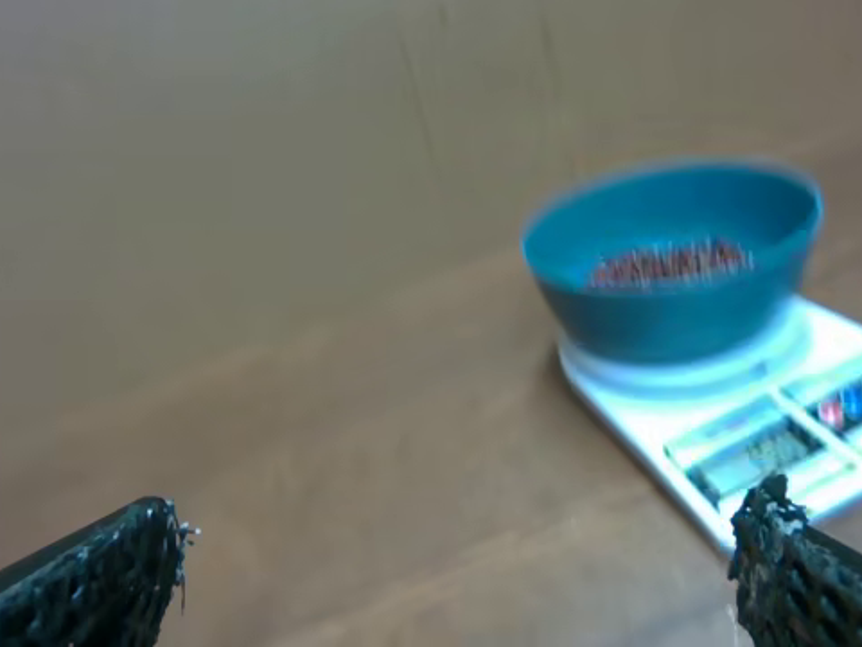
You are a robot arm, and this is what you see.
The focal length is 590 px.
Let me know whether the round blue bowl exceeds 9 centimetres in width. Return a boolean.
=> True
Which object, the round blue bowl or the scale, has more distance to the camera?
=> round blue bowl
